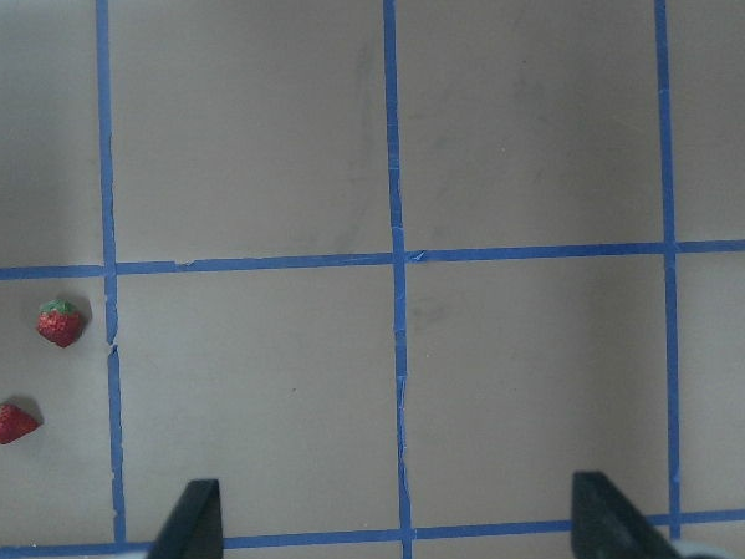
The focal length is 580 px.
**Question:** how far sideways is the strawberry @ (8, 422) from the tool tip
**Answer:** Left 28.8 cm.

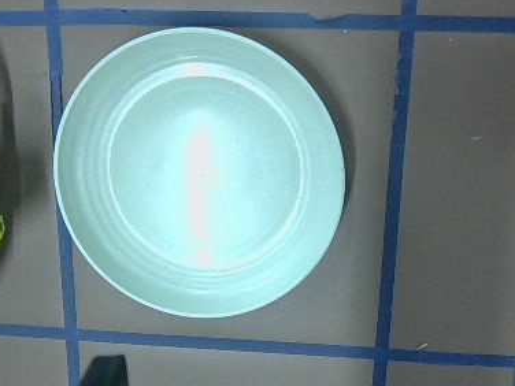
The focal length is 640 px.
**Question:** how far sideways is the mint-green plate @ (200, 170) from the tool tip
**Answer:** Left 6.9 cm.

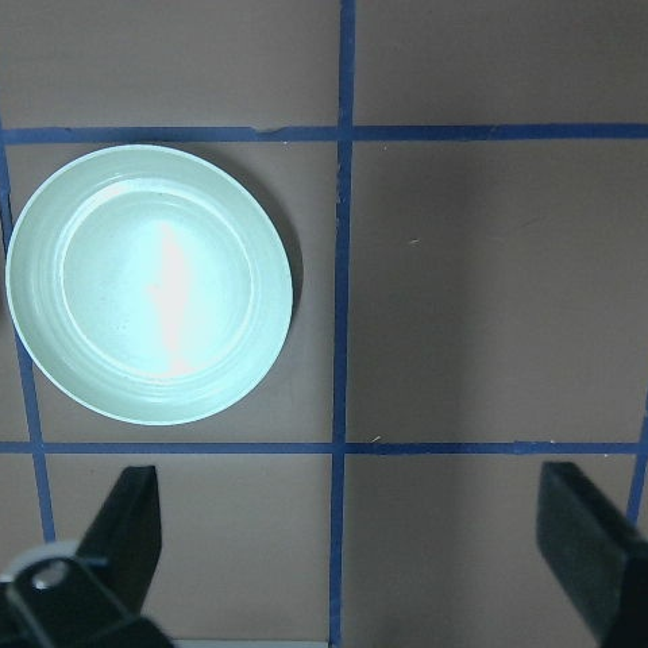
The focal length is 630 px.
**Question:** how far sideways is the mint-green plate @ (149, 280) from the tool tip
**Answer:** Left 12.8 cm.

